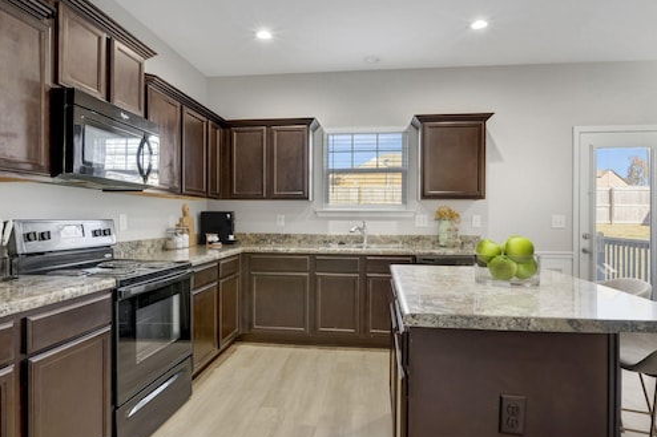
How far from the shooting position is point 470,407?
1.28m

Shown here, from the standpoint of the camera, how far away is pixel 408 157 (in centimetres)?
434

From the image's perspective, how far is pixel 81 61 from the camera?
2.11 metres

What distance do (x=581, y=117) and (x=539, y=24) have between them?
1.26 metres

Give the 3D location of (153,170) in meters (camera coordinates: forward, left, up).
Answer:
(2.66, 1.17, 0.32)

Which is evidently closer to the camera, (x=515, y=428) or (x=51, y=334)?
(x=515, y=428)

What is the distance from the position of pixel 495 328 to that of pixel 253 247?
294 centimetres

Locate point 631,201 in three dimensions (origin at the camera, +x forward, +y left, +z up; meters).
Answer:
(4.02, -2.95, 0.17)

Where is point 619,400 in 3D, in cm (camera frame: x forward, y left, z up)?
(123, -88, -55)

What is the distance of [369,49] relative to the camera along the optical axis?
3.80m

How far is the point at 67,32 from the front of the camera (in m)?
1.99

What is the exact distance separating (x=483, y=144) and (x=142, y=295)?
3.28 m

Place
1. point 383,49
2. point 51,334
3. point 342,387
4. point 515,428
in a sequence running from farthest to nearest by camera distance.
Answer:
point 383,49
point 342,387
point 51,334
point 515,428

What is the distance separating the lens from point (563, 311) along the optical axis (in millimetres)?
1237

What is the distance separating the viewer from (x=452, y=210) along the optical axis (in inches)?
165

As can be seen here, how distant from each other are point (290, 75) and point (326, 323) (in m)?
2.68

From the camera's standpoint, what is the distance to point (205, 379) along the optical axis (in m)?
3.00

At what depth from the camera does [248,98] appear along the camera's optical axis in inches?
177

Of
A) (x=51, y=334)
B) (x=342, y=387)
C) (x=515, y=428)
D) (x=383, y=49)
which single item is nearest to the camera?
(x=515, y=428)

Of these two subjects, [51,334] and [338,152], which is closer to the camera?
[51,334]

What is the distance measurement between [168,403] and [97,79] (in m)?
1.93

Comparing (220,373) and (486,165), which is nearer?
(220,373)

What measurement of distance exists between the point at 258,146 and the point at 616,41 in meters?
3.39
